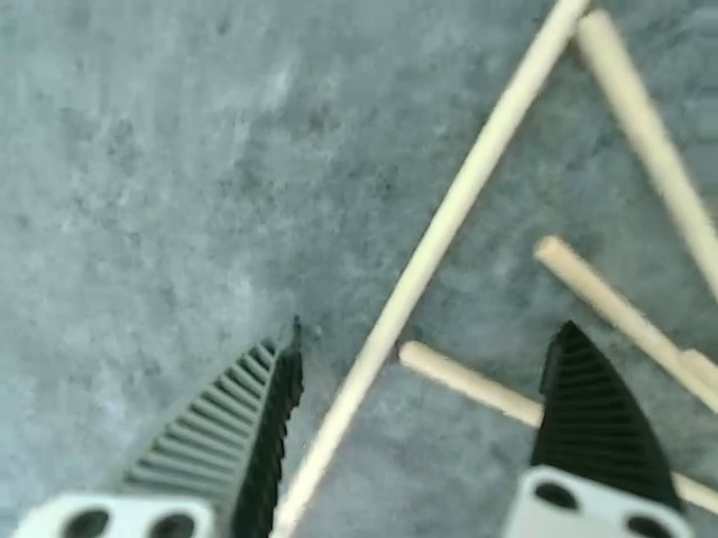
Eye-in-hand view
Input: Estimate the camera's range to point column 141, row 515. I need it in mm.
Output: Roughly 70 millimeters.
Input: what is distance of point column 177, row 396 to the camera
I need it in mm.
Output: That's 139 millimeters.
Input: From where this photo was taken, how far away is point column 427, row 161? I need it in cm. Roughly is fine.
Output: That's 11 centimeters.
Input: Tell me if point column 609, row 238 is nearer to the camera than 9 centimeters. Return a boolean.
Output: False
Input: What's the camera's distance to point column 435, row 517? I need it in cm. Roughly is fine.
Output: Around 15 centimeters.
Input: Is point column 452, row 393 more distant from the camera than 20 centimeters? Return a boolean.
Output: False
